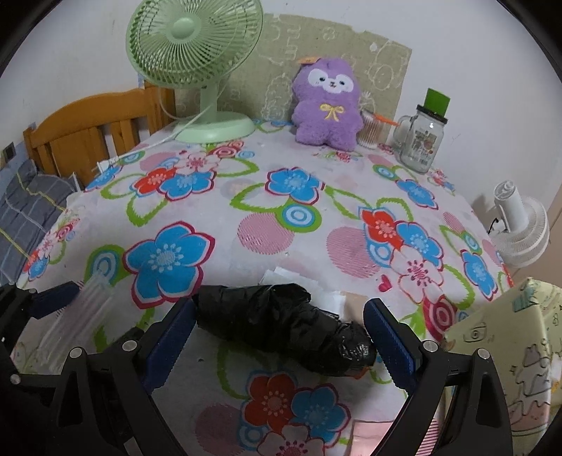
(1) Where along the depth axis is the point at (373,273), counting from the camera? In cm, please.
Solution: around 18.5 centimeters
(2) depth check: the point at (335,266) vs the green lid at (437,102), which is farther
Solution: the green lid at (437,102)
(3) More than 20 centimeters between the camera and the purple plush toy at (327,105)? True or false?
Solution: true
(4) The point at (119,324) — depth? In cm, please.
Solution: around 12.3 centimeters
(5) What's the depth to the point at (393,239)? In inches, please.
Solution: around 8.6 inches
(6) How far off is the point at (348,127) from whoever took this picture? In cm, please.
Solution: around 35.0 centimeters
